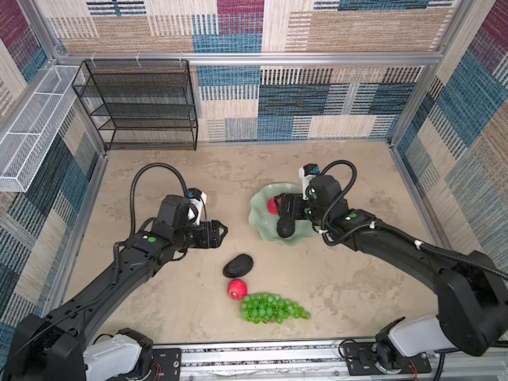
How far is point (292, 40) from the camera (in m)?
0.95
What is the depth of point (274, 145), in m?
1.26
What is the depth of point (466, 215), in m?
0.89
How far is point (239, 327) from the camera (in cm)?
80.2
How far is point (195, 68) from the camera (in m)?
1.02
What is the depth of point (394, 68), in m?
1.03
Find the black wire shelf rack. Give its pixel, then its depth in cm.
(133, 105), 112.2 cm
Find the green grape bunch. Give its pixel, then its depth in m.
(256, 308), 0.802 m
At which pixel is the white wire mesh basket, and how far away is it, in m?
(14, 167), 0.714 m
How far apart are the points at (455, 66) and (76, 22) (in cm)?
112.6
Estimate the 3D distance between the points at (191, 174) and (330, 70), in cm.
61.5
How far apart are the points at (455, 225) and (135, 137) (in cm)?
116.9
